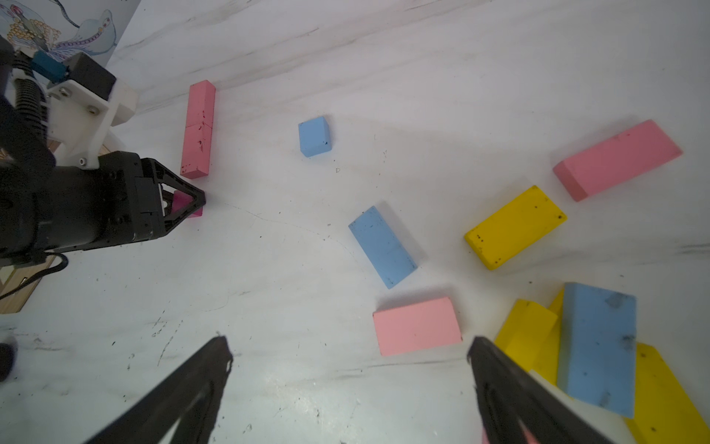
If the long pink brick seen at 616,159 started tipping sideways toward the shorter pink brick seen at 416,326, which side of the long pink brick seen at 616,159, left or right as the camera sees it, would need a brace?
A) right B) left
B) left
If the photo were rotated 180 degrees, which side of the long pink brick seen at 616,159 would the shorter pink brick seen at 416,326 be on, right or left?
A) right B) left
A) right
